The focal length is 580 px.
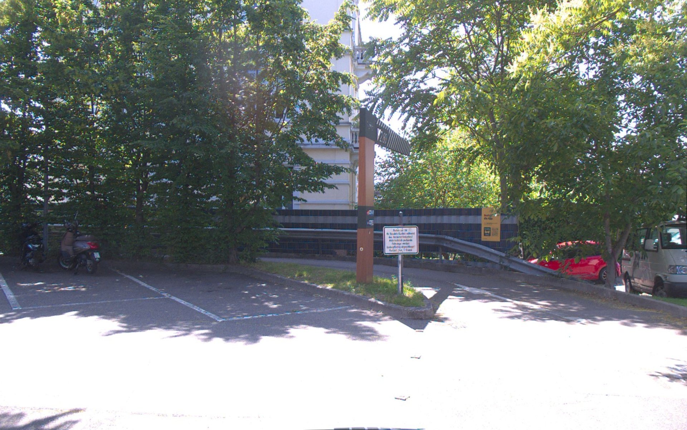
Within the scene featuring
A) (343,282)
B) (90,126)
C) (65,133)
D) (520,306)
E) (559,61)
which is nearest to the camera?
(559,61)

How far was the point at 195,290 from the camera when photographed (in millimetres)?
11337

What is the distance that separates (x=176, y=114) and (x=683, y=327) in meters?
10.6

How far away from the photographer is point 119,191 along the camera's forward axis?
14.5 metres

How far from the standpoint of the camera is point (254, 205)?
524 inches

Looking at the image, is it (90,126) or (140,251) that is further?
(140,251)

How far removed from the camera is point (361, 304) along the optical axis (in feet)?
32.1

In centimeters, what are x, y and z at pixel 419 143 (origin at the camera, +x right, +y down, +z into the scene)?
(221, -206, 1822)

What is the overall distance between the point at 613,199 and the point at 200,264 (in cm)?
957

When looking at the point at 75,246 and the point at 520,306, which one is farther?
the point at 75,246

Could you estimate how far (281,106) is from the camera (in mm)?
13596

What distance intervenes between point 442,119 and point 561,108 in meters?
7.30

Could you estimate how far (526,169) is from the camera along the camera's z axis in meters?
14.0

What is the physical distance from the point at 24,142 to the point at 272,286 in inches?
301

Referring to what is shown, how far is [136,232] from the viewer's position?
14.8 metres

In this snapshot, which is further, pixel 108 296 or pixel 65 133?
pixel 65 133

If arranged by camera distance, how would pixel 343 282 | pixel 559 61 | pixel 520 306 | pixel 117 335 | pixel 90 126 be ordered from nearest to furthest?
1. pixel 117 335
2. pixel 559 61
3. pixel 520 306
4. pixel 343 282
5. pixel 90 126

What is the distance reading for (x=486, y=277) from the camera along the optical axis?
45.2ft

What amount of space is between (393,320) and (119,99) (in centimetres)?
857

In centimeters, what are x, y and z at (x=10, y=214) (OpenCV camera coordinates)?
(-910, 8, 1554)

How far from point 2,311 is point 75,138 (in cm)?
636

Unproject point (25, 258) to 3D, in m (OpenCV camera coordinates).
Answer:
(-7.82, 1.09, 13.98)

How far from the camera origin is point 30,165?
1499 cm
